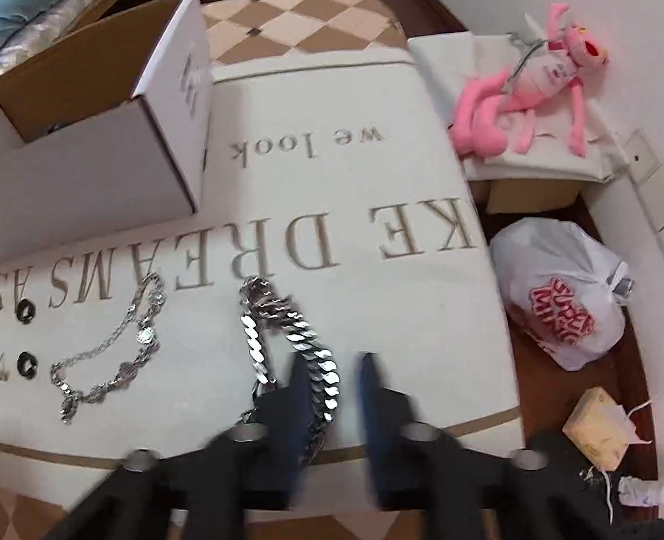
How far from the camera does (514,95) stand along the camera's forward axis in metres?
0.574

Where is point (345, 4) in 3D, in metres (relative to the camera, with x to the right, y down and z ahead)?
(0.013, -0.259, 0.276)

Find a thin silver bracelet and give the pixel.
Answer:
(116,349)

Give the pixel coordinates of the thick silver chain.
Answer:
[317,354]

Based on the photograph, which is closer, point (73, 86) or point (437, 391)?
point (437, 391)

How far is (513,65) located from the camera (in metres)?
0.632

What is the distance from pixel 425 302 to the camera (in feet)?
0.470

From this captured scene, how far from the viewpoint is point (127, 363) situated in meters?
0.130

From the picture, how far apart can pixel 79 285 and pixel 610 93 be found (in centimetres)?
82.1

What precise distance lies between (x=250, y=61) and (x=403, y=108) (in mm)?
121

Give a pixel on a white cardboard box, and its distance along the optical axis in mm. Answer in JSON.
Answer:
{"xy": [65, 182], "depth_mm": 119}

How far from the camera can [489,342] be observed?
0.136 meters

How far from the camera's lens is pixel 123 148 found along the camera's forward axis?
0.377 feet

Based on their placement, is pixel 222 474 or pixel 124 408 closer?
pixel 222 474

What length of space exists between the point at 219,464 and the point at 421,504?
46 millimetres

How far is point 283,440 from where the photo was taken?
8.0cm

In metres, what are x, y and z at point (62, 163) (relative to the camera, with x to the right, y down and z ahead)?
(-0.110, -0.044, 0.109)

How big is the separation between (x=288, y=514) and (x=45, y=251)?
0.186 m

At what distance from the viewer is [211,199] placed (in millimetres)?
167

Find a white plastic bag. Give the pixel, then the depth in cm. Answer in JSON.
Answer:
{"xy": [560, 291], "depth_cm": 45.1}

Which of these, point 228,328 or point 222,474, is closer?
point 222,474

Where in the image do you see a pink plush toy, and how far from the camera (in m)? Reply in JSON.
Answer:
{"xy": [537, 78], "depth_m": 0.531}
